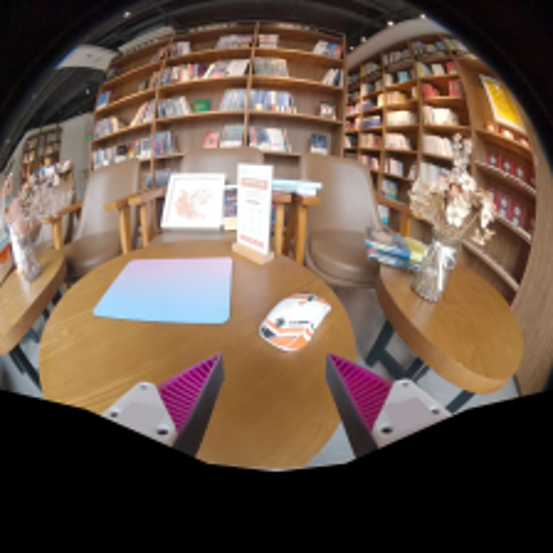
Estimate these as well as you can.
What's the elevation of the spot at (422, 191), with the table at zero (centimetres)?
22.3 centimetres

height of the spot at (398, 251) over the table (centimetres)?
4.0 centimetres

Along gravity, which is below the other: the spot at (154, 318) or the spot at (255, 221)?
the spot at (154, 318)

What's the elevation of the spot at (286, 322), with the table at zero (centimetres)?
3.5 centimetres

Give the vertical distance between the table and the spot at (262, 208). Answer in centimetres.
12.0 centimetres

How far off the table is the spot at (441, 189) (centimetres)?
24.2 centimetres

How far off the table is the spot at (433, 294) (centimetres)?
2.1 centimetres

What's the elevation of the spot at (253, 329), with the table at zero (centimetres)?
0.0 centimetres

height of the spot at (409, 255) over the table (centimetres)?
3.6 centimetres

